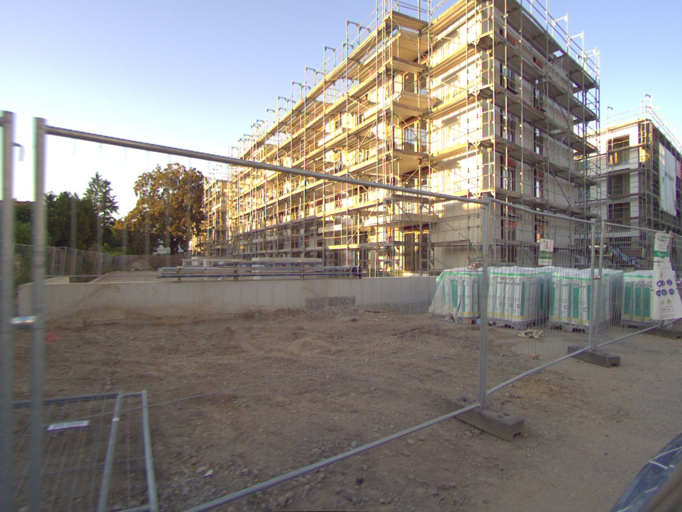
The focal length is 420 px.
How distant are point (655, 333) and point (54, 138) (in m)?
10.0

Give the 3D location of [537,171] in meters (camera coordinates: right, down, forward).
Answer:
(10.28, -4.26, 22.66)

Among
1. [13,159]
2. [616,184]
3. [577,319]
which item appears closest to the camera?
[13,159]

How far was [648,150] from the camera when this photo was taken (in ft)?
133

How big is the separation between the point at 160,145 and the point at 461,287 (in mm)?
8364

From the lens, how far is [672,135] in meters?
42.6

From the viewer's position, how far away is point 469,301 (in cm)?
930

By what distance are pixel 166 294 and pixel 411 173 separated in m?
16.7

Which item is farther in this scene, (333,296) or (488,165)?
(488,165)

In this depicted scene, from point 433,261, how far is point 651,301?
11829mm

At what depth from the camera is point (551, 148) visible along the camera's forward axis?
24064mm

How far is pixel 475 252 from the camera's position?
19.1 metres

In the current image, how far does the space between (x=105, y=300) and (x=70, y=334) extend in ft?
3.81

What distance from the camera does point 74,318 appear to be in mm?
8264

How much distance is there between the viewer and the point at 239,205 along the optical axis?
170 feet

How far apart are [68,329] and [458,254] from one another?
1612cm

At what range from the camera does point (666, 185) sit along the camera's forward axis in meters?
39.6

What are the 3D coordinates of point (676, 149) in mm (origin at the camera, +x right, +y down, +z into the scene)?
(36550, -11139, 47669)

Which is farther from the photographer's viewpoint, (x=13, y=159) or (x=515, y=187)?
(x=515, y=187)

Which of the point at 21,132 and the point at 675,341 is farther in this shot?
the point at 675,341

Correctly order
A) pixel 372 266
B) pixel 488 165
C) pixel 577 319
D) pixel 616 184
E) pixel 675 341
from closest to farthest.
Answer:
pixel 675 341 → pixel 577 319 → pixel 488 165 → pixel 372 266 → pixel 616 184

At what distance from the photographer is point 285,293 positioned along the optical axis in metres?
10.3

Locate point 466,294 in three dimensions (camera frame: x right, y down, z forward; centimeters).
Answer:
(273, 80, 934)
